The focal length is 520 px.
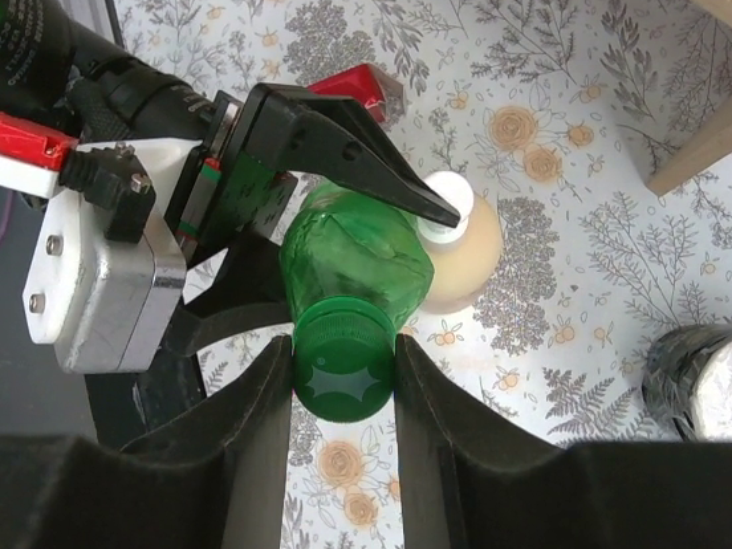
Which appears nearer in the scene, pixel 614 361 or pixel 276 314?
pixel 276 314

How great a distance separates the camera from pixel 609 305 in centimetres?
42.4

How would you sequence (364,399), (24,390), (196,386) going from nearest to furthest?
(364,399) → (196,386) → (24,390)

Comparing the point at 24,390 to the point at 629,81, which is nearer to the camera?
the point at 629,81

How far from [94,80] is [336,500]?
381 millimetres

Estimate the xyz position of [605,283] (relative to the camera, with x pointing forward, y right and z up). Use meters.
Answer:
(0.426, 0.194, -0.007)

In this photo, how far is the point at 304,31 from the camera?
49.4 cm

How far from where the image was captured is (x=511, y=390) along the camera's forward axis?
43.3 centimetres

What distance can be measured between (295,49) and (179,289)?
0.416 m

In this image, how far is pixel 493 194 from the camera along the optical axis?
448 mm

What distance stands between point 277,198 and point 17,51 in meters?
0.118

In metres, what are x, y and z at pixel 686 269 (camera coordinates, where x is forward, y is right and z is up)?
(0.415, 0.253, 0.004)

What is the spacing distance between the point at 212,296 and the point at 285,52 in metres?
0.362

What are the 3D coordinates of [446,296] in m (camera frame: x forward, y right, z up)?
(0.332, 0.051, -0.014)

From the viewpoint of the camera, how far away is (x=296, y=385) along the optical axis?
11.7 centimetres

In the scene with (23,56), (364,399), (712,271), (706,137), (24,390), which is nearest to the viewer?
(364,399)

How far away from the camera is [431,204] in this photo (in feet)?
0.765

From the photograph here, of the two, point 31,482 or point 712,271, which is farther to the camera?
point 712,271

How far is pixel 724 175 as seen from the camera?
41.6cm

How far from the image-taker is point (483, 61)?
45.9cm

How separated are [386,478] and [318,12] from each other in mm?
431

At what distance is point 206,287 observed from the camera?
48.6 cm

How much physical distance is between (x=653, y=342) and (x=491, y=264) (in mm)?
177
